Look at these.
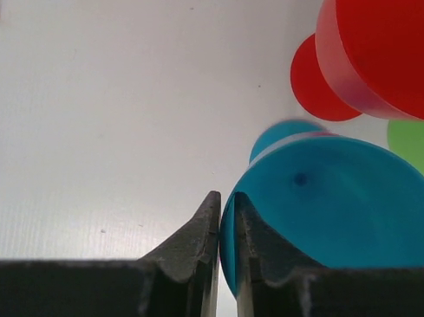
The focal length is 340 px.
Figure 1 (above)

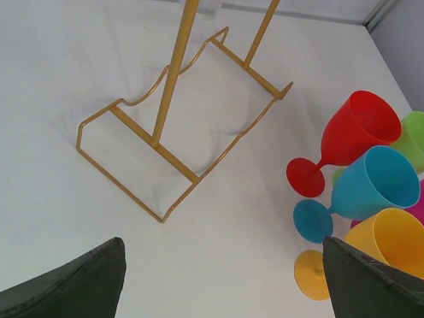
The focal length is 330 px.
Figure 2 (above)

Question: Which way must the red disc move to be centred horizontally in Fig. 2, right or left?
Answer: left

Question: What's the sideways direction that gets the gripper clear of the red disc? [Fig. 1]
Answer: left

